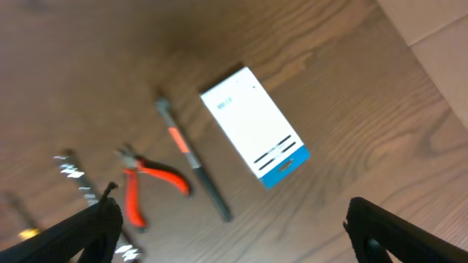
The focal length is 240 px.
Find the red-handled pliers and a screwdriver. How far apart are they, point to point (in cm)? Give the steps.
Red-handled pliers: at (134, 161), depth ≈ 30.8 cm
Screwdriver: at (163, 106), depth ≈ 32.0 cm
Offset in the image plane ≈ 8.1 cm
Depth offset = 32.0 - 30.8 = 1.2 cm
Distance = sqrt(offset in the image plane^2 + depth offset^2) = sqrt(8.1^2 + 1.2^2) = 8.2 cm
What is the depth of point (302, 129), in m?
0.344
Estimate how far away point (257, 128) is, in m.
0.314
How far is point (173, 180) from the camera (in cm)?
30.8
